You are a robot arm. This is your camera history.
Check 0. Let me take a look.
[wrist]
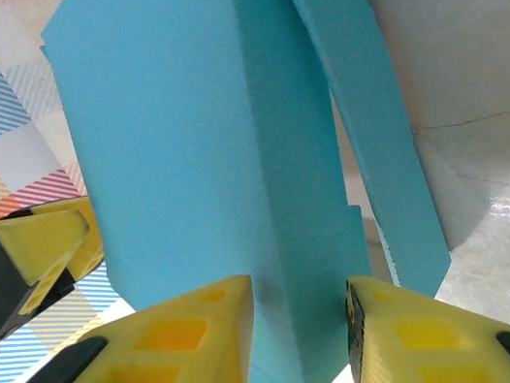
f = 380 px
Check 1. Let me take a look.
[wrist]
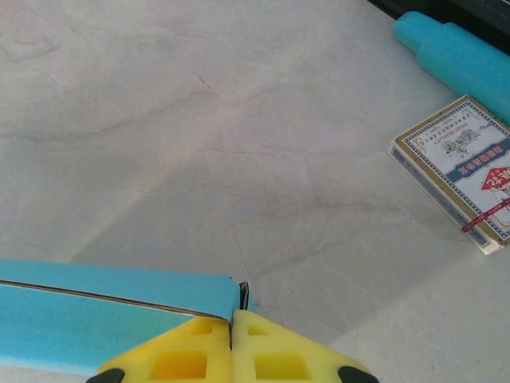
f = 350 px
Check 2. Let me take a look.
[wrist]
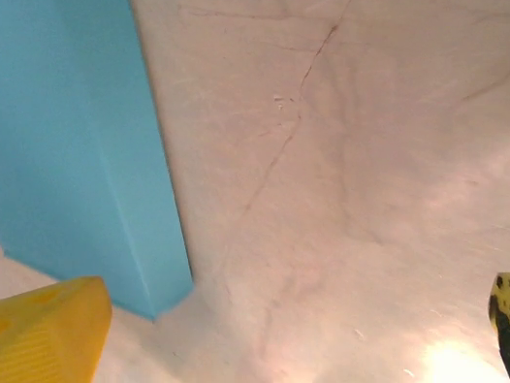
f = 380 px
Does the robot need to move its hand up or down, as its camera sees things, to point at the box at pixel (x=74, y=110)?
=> up
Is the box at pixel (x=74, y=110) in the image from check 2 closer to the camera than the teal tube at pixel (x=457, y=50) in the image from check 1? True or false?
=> True.
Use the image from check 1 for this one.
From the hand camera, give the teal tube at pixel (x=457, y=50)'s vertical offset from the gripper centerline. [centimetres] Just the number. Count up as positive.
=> 6.2
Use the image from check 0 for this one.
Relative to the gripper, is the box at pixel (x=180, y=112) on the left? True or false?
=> True.
